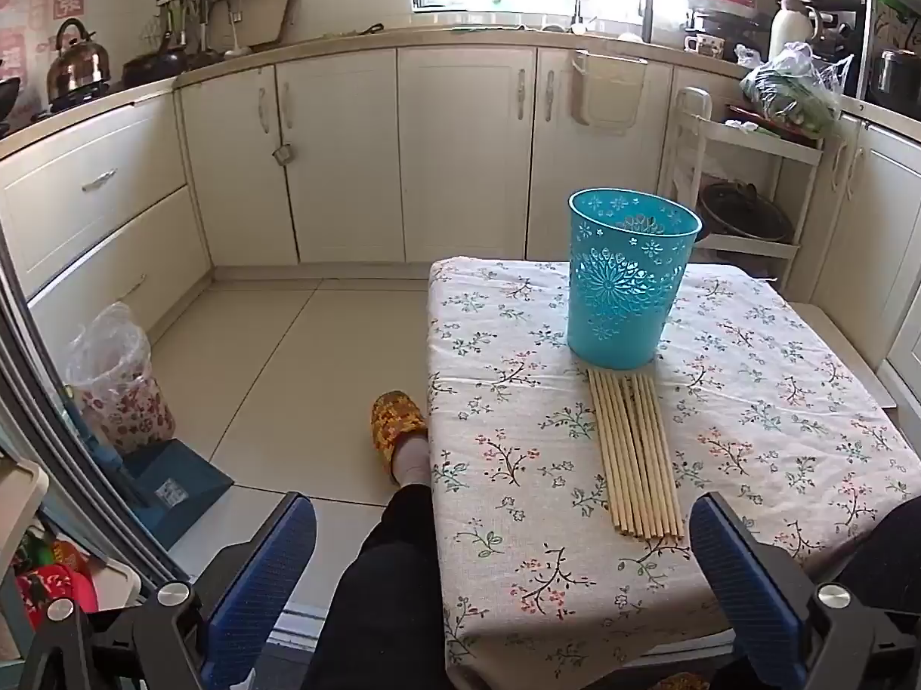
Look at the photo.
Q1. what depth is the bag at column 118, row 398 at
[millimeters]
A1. About 714 mm.

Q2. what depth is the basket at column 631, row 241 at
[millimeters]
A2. About 375 mm.

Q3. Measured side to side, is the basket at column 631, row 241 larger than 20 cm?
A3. No.

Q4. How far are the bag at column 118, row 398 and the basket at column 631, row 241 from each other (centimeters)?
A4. About 97 cm.

